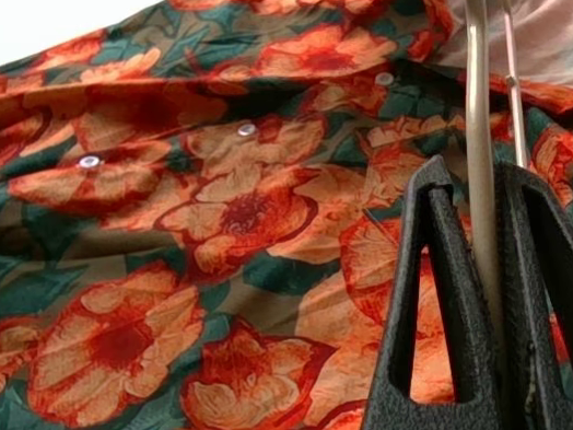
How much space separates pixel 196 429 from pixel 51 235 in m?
0.190

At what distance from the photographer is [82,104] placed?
55.0 cm

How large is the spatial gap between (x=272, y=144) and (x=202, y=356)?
0.168 m

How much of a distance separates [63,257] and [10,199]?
2.14 inches

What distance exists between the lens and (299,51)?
551 mm

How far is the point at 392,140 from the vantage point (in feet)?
1.457

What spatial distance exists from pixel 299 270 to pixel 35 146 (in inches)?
9.89

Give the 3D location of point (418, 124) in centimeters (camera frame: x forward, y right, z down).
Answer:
(44.6, 8.5, -5.8)

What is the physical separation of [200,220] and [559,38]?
27.3 centimetres

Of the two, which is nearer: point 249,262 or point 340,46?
point 249,262

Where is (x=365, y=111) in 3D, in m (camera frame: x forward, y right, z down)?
(0.465, 0.053, -0.068)

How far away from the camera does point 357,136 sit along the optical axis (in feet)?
1.479

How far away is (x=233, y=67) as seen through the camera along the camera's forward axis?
54.6 centimetres

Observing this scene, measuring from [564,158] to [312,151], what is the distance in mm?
164

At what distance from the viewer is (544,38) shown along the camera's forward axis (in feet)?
1.543

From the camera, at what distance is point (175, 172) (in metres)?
0.489

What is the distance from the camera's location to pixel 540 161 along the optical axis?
0.383m

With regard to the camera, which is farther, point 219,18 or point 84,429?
point 219,18

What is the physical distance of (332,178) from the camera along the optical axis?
43.5 centimetres

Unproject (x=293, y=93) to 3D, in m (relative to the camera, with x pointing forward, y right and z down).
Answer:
(0.496, 0.007, -0.084)
